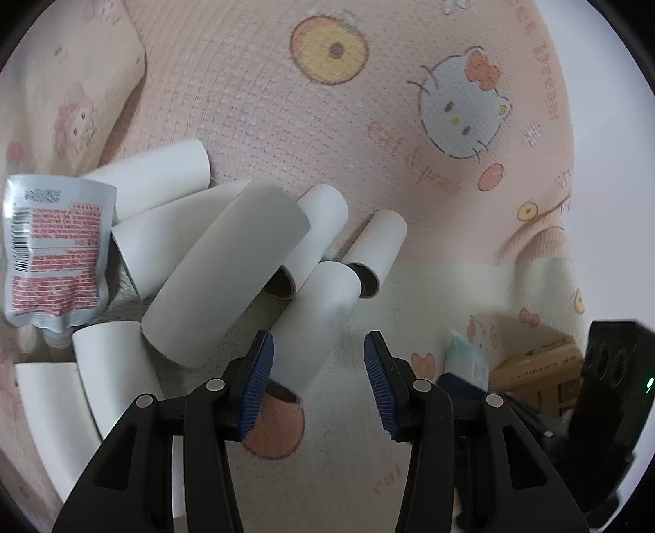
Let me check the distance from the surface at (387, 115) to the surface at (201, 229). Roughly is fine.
About 20 cm.

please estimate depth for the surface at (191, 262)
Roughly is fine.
11 cm or so.

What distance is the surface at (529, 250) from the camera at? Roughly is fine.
It's 45 cm away.

